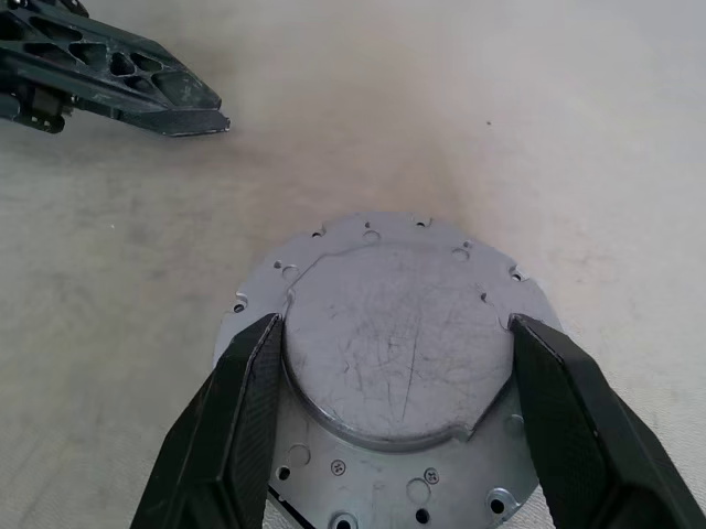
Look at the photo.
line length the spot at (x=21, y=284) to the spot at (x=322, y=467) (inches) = 5
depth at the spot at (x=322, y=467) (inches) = 3
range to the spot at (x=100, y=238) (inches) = 6
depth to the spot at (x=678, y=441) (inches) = 5
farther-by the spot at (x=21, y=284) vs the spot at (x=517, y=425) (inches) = 2
